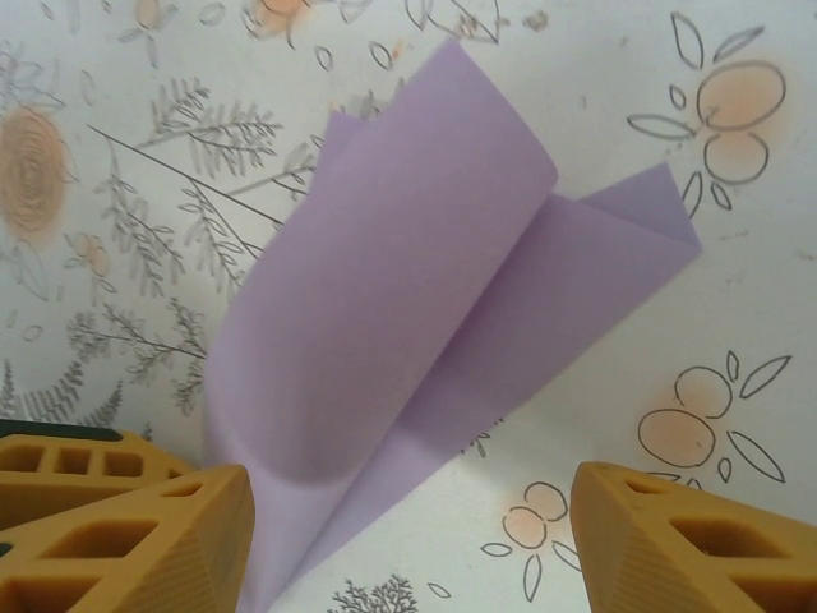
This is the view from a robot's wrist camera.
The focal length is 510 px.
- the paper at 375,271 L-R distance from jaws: Left: 0.3 in
